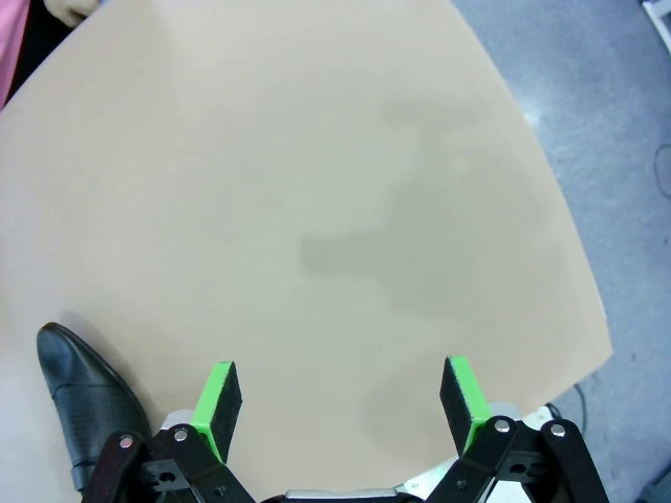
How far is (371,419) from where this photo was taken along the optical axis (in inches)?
13.40

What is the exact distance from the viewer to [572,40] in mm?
1064

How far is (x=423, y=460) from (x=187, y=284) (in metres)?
0.290

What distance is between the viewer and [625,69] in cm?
106.4

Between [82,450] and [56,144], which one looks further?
[56,144]

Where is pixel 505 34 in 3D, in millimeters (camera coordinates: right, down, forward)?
(597, -789, 1081)

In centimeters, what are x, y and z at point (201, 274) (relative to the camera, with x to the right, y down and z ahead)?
(-11.7, 1.3, 32.1)

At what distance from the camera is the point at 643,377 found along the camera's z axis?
125.4 centimetres

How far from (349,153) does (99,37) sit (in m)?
0.287

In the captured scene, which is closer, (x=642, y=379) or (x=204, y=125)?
(x=204, y=125)

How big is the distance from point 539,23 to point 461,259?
1.308 m

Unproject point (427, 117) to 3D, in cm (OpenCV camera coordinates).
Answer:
(7.5, -11.6, 29.4)

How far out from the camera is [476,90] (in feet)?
0.944

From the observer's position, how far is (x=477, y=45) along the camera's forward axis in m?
0.280

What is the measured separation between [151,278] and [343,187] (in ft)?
0.631

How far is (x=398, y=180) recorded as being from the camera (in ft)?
0.995

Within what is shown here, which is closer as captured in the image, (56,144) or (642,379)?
(56,144)

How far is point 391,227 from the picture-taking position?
0.310 metres

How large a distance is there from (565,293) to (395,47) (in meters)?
0.270

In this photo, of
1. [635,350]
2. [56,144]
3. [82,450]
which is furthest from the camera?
[635,350]

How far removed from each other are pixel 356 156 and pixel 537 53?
4.055 ft

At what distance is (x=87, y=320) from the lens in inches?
13.14

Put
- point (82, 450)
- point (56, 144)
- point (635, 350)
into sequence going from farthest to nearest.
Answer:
point (635, 350), point (56, 144), point (82, 450)
